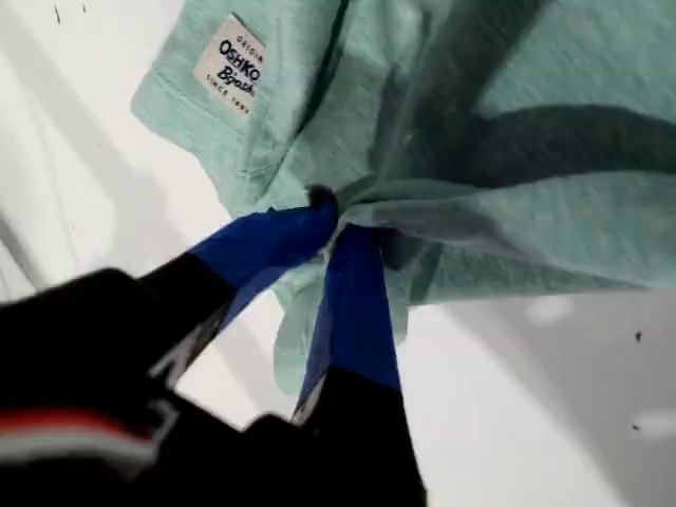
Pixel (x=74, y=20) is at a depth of 22.1 centimetres.
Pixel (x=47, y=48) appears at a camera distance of 24.3 centimetres.
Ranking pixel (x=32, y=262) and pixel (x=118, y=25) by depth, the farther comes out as pixel (x=32, y=262).
